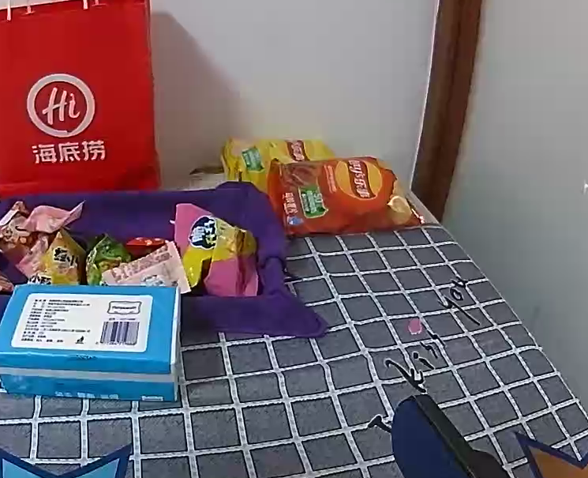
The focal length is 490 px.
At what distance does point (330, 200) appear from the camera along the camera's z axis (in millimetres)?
598

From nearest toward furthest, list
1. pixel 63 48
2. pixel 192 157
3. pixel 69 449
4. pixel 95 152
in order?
pixel 69 449 < pixel 63 48 < pixel 95 152 < pixel 192 157

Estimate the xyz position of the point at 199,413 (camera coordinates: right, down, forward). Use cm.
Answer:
(-7.3, 14.1, 37.0)

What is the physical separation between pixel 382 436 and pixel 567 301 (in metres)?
0.370

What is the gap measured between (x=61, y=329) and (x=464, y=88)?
68.6 cm

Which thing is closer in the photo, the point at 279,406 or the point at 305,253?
the point at 279,406

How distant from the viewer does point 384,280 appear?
0.543 m

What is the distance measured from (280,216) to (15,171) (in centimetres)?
34.4

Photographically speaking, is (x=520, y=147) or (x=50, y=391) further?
(x=520, y=147)

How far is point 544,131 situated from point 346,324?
15.45 inches

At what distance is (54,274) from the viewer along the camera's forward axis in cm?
43.8

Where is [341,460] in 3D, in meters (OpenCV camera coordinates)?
(0.043, 0.168, 0.348)

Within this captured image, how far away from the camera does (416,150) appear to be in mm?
849

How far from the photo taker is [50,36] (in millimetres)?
459

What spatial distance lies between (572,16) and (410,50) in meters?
0.295

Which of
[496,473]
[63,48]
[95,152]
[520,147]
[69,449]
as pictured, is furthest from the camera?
[520,147]

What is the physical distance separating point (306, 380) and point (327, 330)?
0.065 metres

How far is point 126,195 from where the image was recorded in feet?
1.892

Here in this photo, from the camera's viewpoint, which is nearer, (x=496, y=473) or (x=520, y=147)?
(x=496, y=473)

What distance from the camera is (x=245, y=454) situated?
0.345 meters

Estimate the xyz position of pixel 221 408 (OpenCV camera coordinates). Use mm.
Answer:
(-56, 138, 377)

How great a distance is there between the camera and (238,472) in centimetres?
33.0

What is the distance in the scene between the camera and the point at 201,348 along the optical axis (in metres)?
0.432
